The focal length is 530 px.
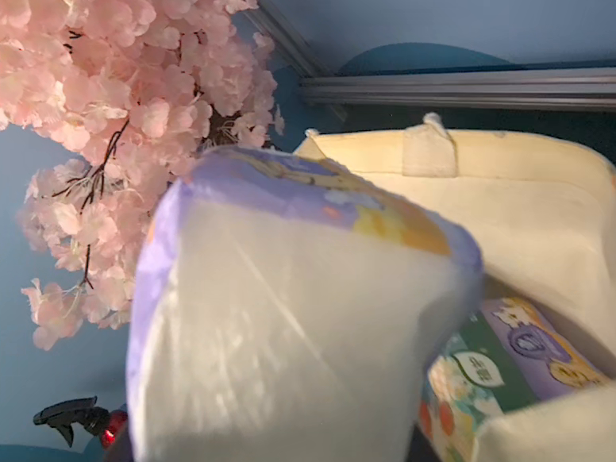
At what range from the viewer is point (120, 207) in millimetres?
481

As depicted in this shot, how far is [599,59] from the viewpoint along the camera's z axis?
563 mm

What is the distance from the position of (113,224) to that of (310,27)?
18.62 inches

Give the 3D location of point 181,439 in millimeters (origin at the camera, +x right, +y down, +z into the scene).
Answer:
(-19, 28, 81)

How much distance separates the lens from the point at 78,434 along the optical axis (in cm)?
81.9

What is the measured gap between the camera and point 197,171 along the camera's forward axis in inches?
3.52

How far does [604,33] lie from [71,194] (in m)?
0.538

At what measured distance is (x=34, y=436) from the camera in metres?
0.800

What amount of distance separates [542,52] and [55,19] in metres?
0.502

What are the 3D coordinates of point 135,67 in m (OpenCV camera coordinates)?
(-0.165, -0.146, 0.479)

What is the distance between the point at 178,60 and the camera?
53.0cm

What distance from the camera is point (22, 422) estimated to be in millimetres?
787

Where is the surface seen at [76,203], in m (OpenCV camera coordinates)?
(-0.225, -0.026, 0.497)

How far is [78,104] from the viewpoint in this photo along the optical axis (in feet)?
1.450

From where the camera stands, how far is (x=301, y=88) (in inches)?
35.85

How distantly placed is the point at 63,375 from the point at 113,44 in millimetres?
550
